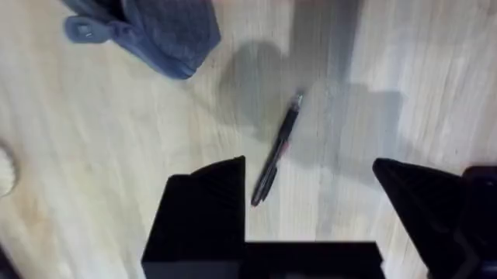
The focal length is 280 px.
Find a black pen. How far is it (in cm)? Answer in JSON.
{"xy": [268, 174], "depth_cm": 32.5}
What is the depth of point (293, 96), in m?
0.291
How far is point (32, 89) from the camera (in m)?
0.320
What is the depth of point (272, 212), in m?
0.353
